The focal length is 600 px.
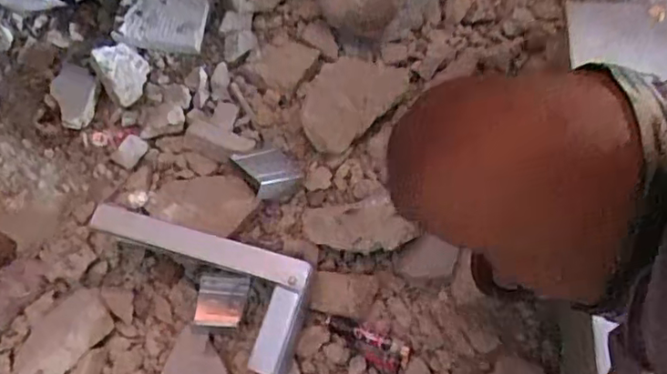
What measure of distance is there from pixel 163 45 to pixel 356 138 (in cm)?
36.6

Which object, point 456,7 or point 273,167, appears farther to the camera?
point 456,7

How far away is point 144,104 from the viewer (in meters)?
0.94

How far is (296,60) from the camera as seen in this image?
89.9 cm

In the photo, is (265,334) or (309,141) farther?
(309,141)

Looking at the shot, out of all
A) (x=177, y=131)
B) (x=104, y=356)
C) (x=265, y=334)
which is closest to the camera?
(x=265, y=334)

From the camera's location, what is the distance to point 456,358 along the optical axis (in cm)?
76.4

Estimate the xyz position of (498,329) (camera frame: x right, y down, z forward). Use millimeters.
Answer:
(214, 185, 781)

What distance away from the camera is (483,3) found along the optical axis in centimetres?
88.5

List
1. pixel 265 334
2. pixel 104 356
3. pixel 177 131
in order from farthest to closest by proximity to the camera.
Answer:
1. pixel 177 131
2. pixel 104 356
3. pixel 265 334

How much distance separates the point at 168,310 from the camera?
0.82 m

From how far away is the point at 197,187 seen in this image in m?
0.83

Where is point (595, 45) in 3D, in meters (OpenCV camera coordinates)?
(0.310, -0.168, 0.709)

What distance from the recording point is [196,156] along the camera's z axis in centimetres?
87.6

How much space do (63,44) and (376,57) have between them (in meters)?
0.53

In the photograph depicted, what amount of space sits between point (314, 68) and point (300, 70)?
0.077ft

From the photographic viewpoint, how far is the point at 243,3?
0.93 m

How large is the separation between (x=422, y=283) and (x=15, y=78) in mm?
727

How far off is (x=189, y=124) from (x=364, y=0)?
0.32m

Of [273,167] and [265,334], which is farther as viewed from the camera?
[273,167]

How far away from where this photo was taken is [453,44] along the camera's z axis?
860mm

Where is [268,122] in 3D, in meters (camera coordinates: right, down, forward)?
(-0.097, -0.096, 0.884)

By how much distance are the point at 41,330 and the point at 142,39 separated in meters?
0.47
